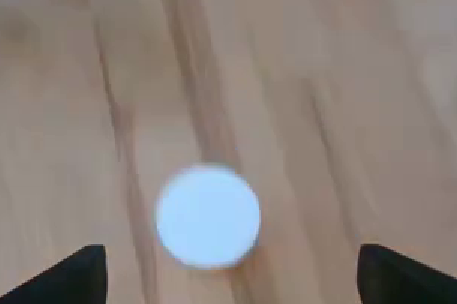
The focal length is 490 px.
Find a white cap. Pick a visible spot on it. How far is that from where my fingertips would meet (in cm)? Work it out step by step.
Where the fingertips would meet: pixel (236, 269), depth ≈ 11.0 cm
White cap: pixel (209, 208), depth ≈ 21.2 cm
Ahead = object depth - fingertip depth = 21.2 - 11.0 = 10.2 cm
Right of the fingertips ≈ -0.3 cm
Down from the fingertips ≈ -0.9 cm
Straight-line distance = √(ahead² + right² + down²) = √(10.2² + (-0.3)² + (-0.9)²) = 10.2 cm
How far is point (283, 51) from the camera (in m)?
0.303
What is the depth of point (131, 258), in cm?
27.6
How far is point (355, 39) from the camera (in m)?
0.300
